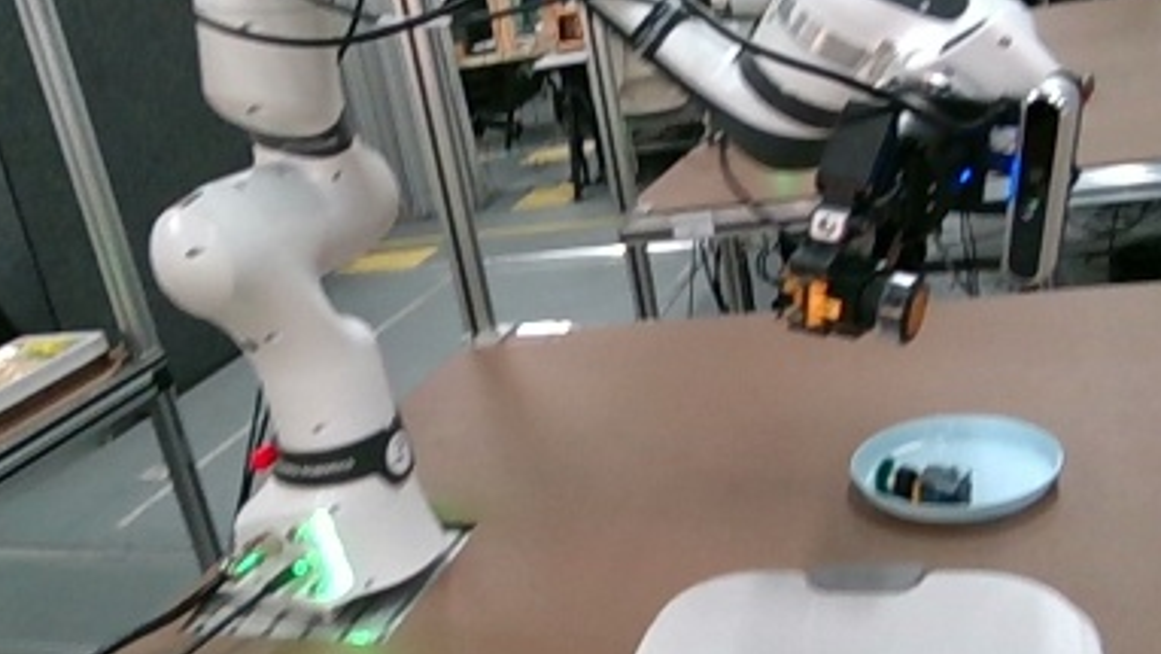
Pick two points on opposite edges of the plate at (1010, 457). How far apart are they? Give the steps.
Real span ≈ 17.8 cm
Edges: (852, 469), (1059, 469)
Apparent span = 1059 - 852 = 207 px
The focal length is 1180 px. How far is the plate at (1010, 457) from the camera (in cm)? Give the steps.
Distance = focal length × real span / apparent span = 1180 × 17.8 / 207 = 101.5 cm
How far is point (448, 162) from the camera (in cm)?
166.1
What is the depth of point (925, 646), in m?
0.58
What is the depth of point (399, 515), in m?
1.07
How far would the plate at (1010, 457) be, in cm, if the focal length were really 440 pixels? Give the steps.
Distance = focal length × real span / apparent span = 440 × 17.8 / 207 = 37.8 cm
